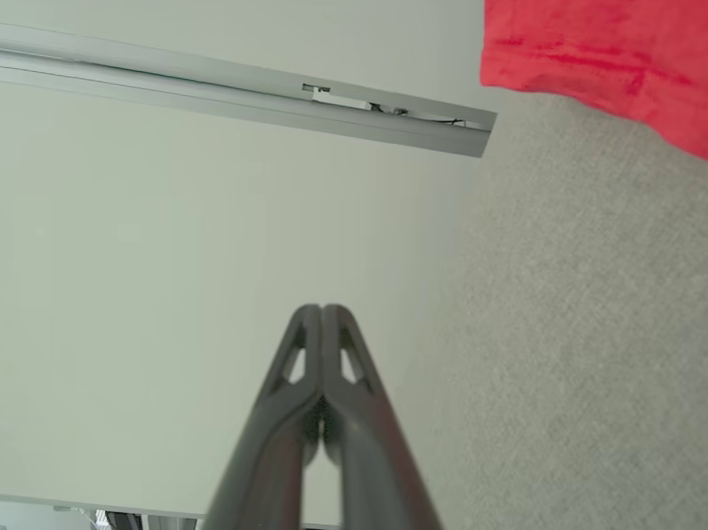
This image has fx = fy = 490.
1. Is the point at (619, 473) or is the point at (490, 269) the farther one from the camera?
the point at (490, 269)
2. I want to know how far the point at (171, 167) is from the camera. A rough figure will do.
~0.69m
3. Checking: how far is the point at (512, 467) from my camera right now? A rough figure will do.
~0.25m
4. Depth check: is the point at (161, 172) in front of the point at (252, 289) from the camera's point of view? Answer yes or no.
yes
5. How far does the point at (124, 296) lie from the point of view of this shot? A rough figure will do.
~0.80m
